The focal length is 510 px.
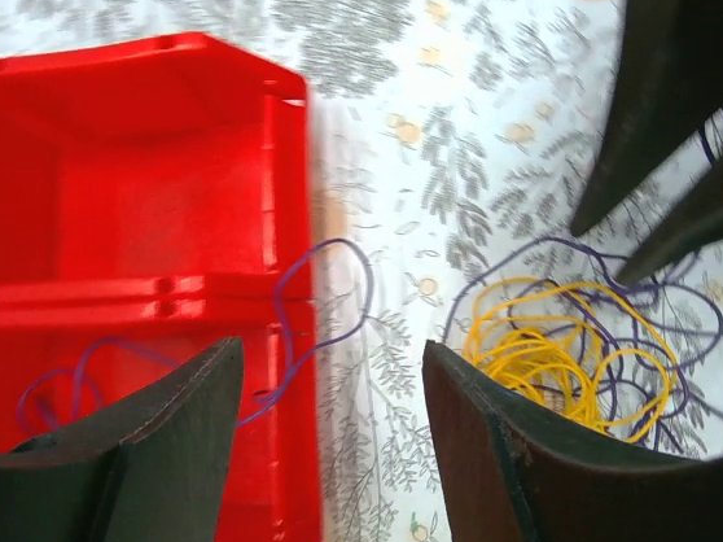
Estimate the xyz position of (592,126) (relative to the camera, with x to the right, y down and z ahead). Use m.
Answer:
(0.127, -0.079, 0.287)

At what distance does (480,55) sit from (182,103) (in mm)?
170

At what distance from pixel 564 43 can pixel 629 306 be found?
0.151m

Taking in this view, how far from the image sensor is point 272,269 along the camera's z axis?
24.4cm

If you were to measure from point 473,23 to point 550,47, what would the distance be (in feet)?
0.148

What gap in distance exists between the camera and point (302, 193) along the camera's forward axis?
26.2 centimetres

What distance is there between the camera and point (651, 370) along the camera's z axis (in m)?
0.267

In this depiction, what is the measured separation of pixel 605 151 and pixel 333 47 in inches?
7.34

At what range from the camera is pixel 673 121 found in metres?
0.173

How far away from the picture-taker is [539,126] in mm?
290

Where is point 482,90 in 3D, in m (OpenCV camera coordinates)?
(0.068, -0.102, 0.295)

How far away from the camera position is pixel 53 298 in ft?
0.714

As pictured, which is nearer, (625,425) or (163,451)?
(163,451)

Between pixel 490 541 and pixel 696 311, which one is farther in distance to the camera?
pixel 696 311

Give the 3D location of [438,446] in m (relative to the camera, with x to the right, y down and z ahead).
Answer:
(0.019, 0.044, 0.126)

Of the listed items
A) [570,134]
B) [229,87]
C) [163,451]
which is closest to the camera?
[163,451]

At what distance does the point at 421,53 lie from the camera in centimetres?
30.1

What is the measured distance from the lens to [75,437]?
2.89 inches

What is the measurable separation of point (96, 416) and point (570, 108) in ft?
0.936

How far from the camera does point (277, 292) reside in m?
0.240

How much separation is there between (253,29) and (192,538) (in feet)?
0.976

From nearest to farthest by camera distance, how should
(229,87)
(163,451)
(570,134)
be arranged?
1. (163,451)
2. (229,87)
3. (570,134)
